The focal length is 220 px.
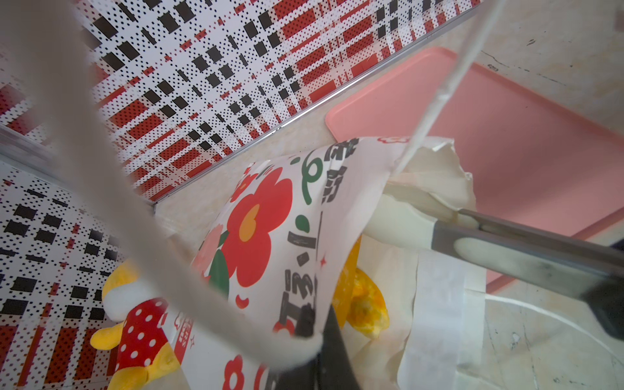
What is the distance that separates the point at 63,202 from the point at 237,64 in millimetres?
412

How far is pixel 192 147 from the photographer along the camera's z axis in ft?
1.679

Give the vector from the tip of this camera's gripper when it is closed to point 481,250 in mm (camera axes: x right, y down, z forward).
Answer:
(89, -22, 23)

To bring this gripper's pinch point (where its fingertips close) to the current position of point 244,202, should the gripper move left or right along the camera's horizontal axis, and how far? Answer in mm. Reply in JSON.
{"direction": "left", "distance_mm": 59}

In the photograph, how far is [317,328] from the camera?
7.3 centimetres

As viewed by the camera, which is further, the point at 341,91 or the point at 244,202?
the point at 341,91

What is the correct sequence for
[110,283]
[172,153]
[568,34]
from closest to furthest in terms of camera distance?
1. [110,283]
2. [568,34]
3. [172,153]

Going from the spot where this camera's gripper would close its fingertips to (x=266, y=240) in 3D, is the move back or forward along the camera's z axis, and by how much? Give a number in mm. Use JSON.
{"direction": "forward", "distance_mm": 50}

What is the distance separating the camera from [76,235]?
16.13 inches

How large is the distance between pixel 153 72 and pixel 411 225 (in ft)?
1.580

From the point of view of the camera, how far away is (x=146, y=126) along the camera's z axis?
44.1 cm

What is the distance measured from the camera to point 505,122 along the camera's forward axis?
1.043 ft

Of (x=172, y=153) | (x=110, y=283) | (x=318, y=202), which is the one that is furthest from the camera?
(x=172, y=153)

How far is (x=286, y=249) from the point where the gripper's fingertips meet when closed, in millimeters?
45

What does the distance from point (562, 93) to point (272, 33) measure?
1.550 feet

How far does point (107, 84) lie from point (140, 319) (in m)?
0.364

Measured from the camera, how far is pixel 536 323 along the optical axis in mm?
215

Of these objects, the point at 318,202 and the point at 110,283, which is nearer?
the point at 318,202

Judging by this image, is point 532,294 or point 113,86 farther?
point 113,86

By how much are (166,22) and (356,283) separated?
0.462 m

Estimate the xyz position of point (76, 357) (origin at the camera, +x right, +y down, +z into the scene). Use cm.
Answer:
(-37.3, 23.7, 33.7)

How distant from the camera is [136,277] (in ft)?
1.074

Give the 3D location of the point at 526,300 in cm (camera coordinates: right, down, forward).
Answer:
(21.7, 10.4, 22.6)

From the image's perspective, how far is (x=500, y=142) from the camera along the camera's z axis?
30.7 centimetres

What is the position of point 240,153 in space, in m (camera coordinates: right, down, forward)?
(-0.181, -0.087, 0.515)

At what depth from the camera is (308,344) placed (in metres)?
0.068

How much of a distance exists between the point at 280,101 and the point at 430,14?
0.389 metres
